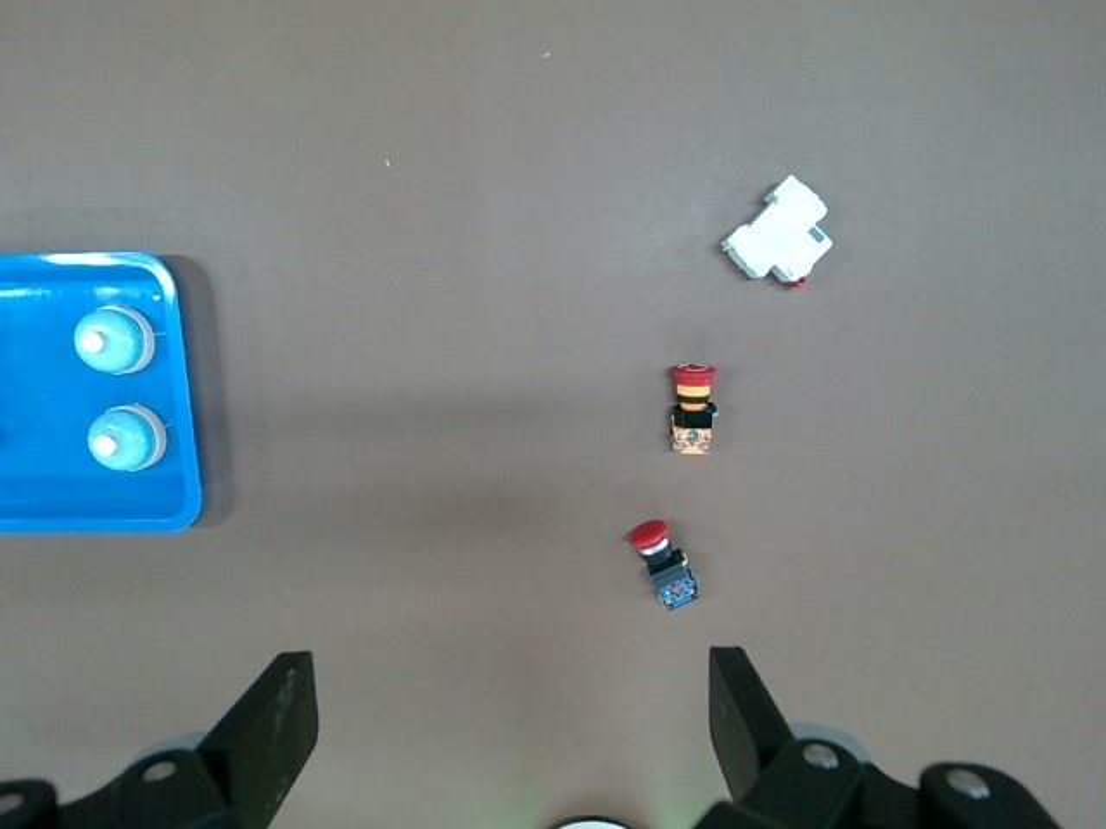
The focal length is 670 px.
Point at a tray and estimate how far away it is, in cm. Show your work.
Location: (56, 487)
Endpoints: (101, 253), (101, 531)
Apparent size = 531 − 253 = 278 px
True size ≈ 26.6 cm
Distance = focal length × true size / apparent size = 670 × 26.6 / 278 = 64.1 cm
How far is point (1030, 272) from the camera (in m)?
0.576
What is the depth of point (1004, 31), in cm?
54.4
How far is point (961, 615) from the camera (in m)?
0.635
